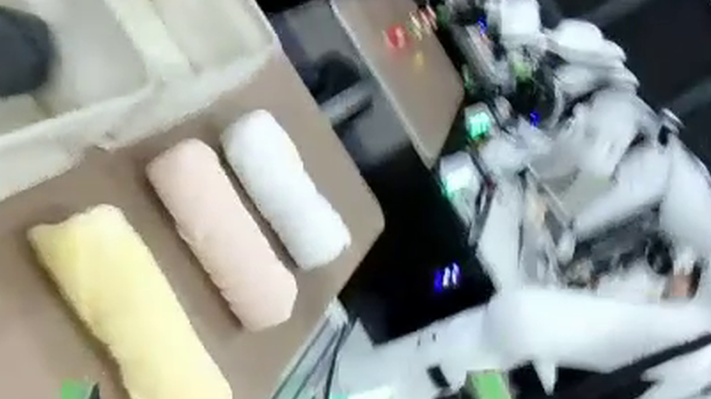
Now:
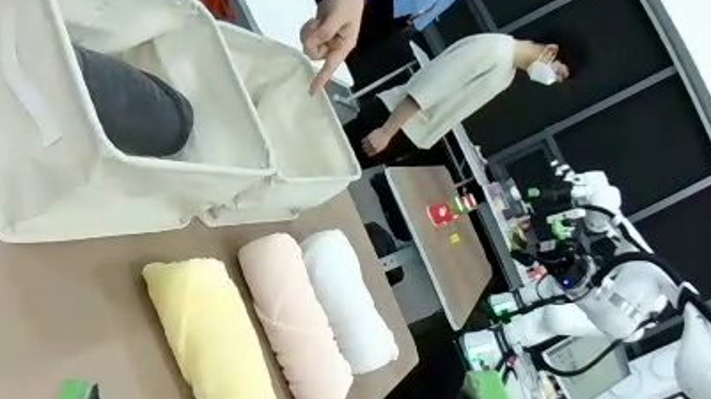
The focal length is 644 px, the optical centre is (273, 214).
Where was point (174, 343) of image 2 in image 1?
[79, 308]
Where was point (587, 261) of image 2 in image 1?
[555, 94]
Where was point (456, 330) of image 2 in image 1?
[430, 161]
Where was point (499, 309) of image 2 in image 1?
[475, 131]
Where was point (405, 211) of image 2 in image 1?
[358, 44]
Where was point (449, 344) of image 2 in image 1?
[425, 181]
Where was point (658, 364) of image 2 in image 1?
[647, 159]
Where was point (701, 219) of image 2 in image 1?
[674, 8]
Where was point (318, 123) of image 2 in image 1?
out of view
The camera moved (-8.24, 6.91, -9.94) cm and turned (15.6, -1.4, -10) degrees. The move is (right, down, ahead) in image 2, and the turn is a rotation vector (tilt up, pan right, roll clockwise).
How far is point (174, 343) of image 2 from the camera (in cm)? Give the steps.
In image 1: (79, 308)
Lens distortion: too large to triangulate
Depth by eye ≈ 58.5 cm
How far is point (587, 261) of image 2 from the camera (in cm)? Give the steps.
In image 1: (555, 94)
Lens distortion: too large to triangulate
Depth by eye ≈ 112.9 cm
